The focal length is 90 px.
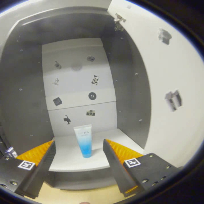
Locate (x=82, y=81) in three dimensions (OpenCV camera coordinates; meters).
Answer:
(-0.090, -0.113, 0.432)

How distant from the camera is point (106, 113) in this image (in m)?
0.465

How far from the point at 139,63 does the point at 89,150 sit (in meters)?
0.323

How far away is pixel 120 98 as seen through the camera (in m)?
0.409

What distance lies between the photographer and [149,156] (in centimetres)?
7.8

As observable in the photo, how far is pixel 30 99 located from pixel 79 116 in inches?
9.78

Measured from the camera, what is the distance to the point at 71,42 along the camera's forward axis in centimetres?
40.7

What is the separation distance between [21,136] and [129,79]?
376 mm

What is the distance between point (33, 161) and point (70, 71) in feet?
1.453

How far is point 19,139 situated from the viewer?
0.451ft

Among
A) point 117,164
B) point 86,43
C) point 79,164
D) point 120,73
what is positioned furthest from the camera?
point 86,43

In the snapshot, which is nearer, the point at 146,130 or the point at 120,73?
the point at 146,130

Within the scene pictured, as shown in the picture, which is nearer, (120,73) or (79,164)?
(79,164)

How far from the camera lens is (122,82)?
0.363 m

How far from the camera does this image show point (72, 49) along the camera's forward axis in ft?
1.349

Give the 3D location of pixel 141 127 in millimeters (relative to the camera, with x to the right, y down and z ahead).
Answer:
(128, 88, 266)

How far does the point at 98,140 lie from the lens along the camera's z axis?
365 mm
